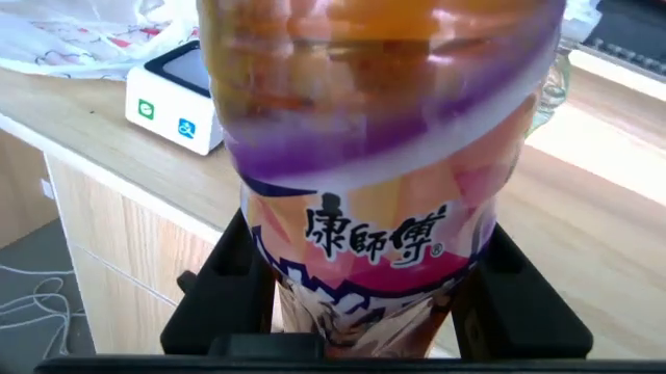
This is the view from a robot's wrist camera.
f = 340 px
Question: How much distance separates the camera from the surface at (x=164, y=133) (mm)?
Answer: 336 millimetres.

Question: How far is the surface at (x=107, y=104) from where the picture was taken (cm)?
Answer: 37.1 centimetres.

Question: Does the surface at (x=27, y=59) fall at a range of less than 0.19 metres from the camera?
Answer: No.

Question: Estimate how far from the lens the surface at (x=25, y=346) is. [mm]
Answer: 1008 millimetres.

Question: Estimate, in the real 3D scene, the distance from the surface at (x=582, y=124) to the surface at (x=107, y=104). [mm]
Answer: 697 millimetres.

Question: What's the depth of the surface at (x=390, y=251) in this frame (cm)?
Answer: 6.7 centimetres.

